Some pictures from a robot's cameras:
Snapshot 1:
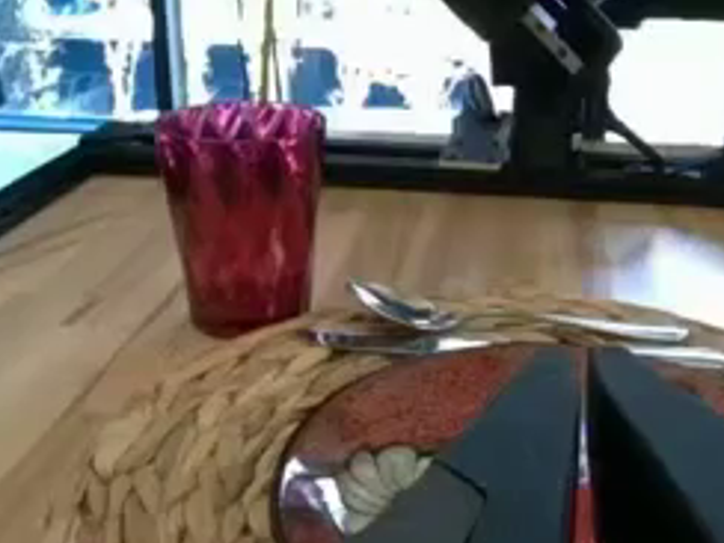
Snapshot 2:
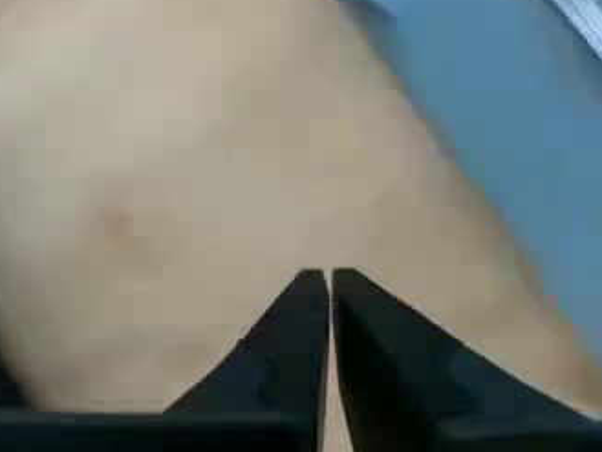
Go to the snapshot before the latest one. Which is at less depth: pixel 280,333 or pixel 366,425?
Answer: Pixel 366,425
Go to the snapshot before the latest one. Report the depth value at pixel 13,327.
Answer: 55.7 cm
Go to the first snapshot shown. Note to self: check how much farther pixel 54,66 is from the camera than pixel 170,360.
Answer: 294.7 cm
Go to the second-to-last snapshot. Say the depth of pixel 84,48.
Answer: 344.2 cm
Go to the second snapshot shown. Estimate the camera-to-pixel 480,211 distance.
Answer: 16.2 cm
